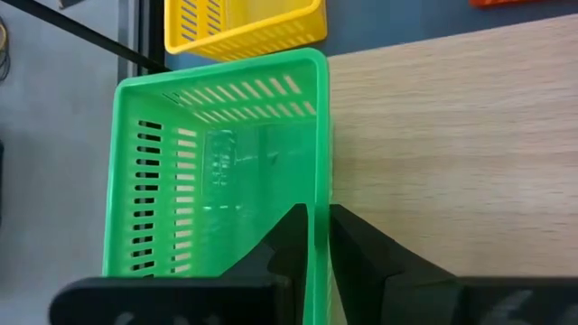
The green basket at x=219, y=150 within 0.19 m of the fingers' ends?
Yep.
